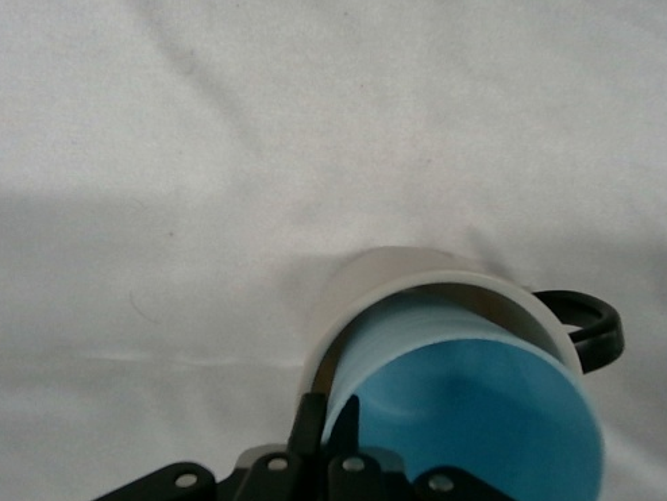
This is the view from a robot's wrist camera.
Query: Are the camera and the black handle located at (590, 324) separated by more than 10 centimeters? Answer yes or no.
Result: Yes
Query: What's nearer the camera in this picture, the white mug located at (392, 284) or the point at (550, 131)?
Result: It's the white mug located at (392, 284).
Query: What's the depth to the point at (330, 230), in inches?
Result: It's about 9.6 inches away.
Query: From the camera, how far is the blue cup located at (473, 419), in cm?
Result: Looks like 20.0 centimeters.
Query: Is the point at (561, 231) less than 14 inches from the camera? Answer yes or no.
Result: Yes
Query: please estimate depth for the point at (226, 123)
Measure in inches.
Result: Close to 9.3 inches.
